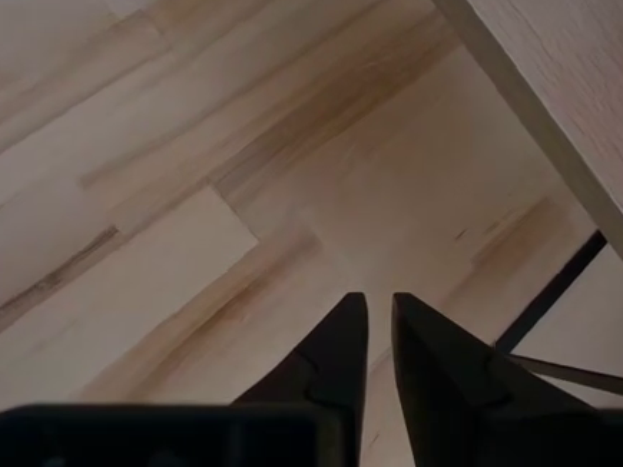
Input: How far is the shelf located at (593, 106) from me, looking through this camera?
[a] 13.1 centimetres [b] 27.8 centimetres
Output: a
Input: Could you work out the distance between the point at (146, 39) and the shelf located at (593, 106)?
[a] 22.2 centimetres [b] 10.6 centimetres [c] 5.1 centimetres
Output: a
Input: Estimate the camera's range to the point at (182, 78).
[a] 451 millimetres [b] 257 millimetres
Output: b
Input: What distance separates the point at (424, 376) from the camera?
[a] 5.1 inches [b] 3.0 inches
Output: b
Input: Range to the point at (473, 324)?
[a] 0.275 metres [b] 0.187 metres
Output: a
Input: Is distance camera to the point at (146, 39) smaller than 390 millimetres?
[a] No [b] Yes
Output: b
